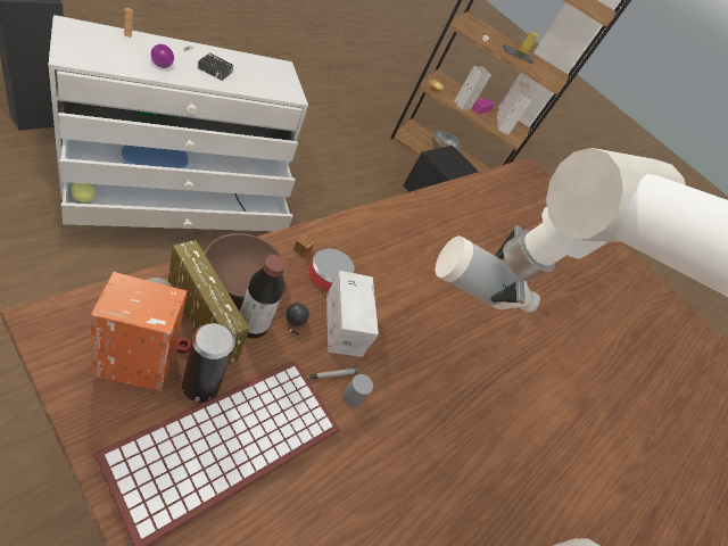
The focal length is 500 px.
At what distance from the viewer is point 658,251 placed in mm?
476

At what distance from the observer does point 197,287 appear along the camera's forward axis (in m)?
0.72

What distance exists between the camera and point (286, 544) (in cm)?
63.9

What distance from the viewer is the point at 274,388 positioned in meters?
0.75

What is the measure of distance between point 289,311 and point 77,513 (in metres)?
0.81

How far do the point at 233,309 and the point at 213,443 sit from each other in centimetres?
18.3

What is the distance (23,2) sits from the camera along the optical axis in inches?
59.80

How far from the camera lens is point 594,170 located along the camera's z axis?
20.38 inches

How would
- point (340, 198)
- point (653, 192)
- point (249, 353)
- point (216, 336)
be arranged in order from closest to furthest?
point (653, 192) < point (216, 336) < point (249, 353) < point (340, 198)

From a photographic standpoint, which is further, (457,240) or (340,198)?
(340,198)

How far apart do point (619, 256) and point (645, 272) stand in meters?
0.09

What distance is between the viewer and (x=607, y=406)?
101.0 cm

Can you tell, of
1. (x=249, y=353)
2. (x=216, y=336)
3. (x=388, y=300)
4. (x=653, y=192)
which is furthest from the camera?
(x=388, y=300)

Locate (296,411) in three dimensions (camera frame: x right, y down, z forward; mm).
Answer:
(-101, 206, 742)

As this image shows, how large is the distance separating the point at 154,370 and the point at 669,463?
3.154ft

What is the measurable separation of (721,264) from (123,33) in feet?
5.62

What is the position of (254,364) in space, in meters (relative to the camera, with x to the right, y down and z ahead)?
(-0.172, 0.144, 0.781)

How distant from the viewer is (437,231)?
1.17 metres

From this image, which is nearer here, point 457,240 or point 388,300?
point 457,240

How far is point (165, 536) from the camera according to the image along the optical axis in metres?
0.59

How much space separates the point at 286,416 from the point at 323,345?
0.15 meters

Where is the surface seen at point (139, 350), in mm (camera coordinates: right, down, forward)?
(-283, 98, 626)
